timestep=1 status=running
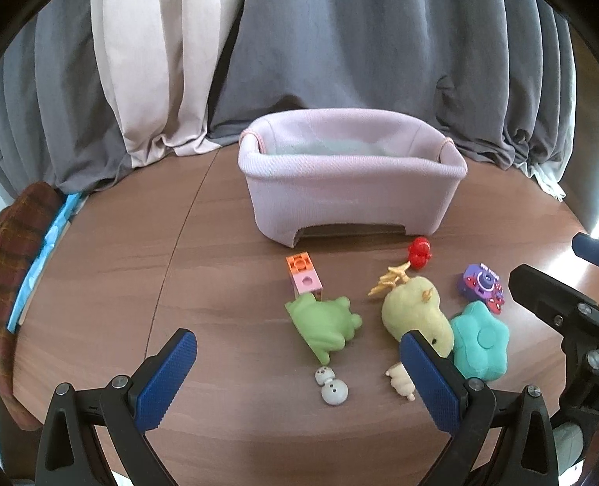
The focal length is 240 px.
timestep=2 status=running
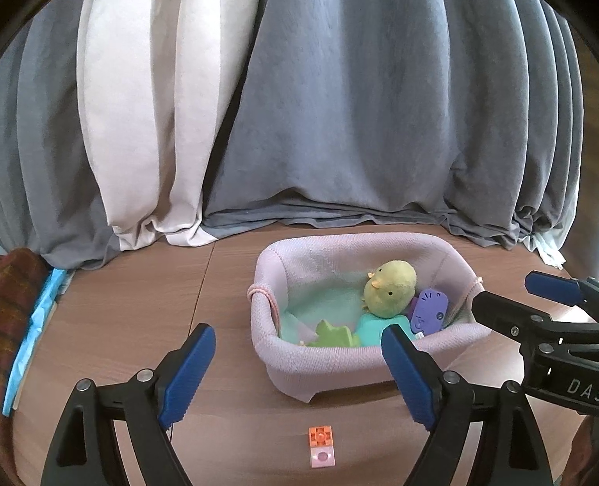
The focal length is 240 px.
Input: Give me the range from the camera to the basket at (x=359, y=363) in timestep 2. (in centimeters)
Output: approx. 15.3 centimetres
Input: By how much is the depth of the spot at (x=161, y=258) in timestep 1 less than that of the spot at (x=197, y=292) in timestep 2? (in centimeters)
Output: 7.6 centimetres
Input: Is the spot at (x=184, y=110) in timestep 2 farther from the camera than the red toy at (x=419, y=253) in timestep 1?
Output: yes
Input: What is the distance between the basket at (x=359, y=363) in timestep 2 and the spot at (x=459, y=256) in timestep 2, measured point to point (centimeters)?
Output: approx. 18.5 centimetres
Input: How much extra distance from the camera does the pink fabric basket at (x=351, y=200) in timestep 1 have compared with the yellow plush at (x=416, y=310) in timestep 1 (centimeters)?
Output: approx. 5.9 centimetres
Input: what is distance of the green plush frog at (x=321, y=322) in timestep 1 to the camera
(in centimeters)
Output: approx. 15.9 centimetres
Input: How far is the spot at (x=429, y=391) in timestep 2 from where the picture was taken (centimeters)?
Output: approx. 6.0 centimetres
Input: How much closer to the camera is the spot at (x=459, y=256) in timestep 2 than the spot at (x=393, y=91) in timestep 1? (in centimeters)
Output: 18.0 centimetres
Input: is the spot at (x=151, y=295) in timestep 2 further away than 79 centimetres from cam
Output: no
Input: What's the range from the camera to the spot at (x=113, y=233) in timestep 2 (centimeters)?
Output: approx. 40.8 centimetres
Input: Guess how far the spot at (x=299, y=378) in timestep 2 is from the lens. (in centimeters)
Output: approx. 17.0 centimetres
